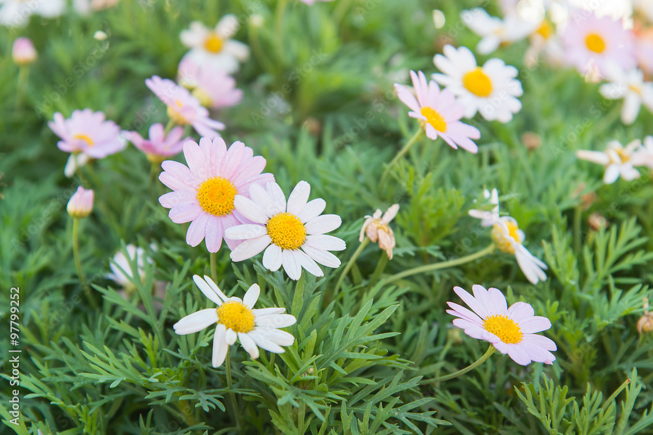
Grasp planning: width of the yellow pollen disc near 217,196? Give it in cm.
1.4
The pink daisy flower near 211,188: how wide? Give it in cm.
3.9
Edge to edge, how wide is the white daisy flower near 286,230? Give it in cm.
4.1
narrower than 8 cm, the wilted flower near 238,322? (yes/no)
Yes.
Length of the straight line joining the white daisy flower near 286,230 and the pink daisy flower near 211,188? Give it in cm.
3.1
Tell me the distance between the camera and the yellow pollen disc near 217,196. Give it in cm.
24.3
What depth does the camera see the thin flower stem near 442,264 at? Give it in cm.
28.2
